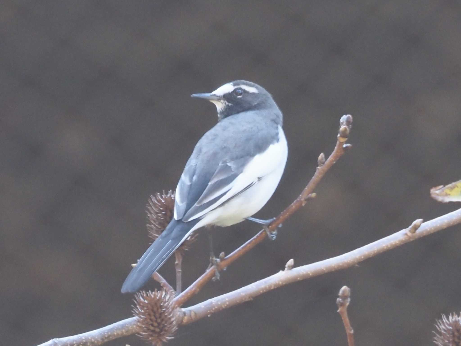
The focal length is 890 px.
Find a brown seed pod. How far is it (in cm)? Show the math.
Pixel: (163, 217)
Endpoints: (151, 195), (182, 252)
Apparent size = √((182 − 151)² + (252 − 195)²) = 65 px
Physical size ≈ 4.3 cm
Distance from the camera = focal length × physical size ÷ apparent size = 890 × 4.3 ÷ 65 = 58.9 cm
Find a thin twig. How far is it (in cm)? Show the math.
Pixel: (279, 218)
Endpoints: (179, 306), (351, 116)
Apparent size = √((351 − 179)² + (306 − 116)²) = 256 px
Physical size ≈ 15.9 cm
Distance from the camera = focal length × physical size ÷ apparent size = 890 × 15.9 ÷ 256 = 55.3 cm
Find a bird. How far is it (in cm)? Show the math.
Pixel: (223, 172)
Endpoints: (132, 292), (273, 99)
Apparent size = √((273 − 132)² + (292 − 99)²) = 239 px
Physical size ≈ 17.5 cm
Distance from the camera = focal length × physical size ÷ apparent size = 890 × 17.5 ÷ 239 = 65.2 cm
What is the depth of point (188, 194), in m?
0.61
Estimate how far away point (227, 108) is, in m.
0.79
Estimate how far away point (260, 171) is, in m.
0.65
